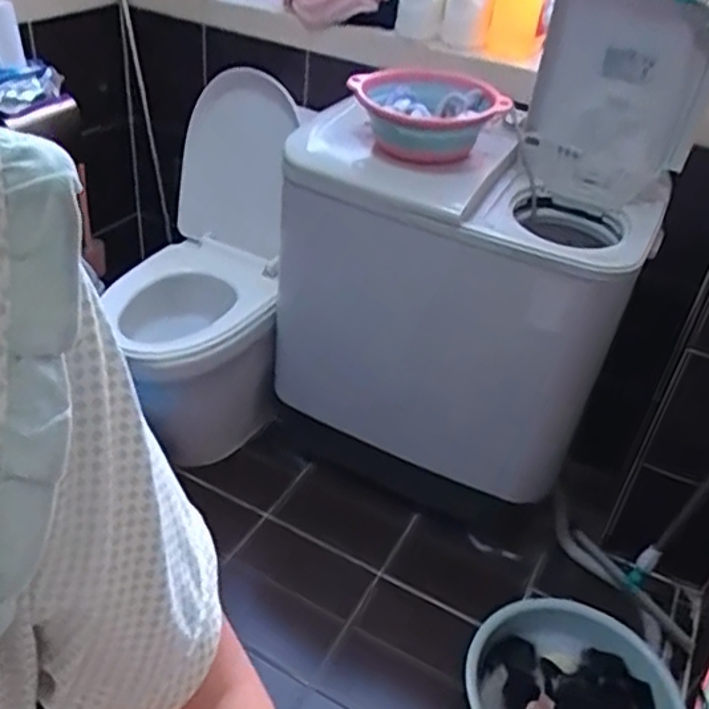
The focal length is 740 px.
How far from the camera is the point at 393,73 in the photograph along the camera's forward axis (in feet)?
5.368

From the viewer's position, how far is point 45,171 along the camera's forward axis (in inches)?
8.05

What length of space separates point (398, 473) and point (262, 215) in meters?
0.714

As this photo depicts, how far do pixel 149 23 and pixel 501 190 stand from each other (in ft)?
3.641

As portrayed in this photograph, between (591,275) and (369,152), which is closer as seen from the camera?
(591,275)

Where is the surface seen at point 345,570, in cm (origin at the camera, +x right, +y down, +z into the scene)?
(-2.0, 49.8, 171.1)

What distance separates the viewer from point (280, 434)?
6.252 ft

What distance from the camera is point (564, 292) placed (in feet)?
4.514

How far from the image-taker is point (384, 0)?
69.52 inches

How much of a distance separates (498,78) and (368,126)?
33.7 cm

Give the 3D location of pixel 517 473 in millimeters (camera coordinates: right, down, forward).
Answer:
(425, 311, 1937)

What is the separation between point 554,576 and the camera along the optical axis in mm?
1884

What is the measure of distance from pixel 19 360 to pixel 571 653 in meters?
1.530

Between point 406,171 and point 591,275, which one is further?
point 406,171

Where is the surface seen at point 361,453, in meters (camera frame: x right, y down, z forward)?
(0.018, 0.243, 1.823)

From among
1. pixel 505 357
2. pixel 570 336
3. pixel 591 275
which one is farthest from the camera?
pixel 505 357

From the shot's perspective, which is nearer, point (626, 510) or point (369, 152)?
point (369, 152)

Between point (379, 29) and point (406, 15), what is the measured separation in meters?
0.080

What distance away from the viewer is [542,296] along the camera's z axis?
1415 mm

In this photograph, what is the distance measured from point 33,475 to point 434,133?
1270 millimetres

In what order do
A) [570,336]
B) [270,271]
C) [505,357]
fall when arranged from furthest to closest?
[270,271] > [505,357] > [570,336]

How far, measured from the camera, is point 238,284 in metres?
1.852

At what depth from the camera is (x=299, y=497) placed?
1920 mm
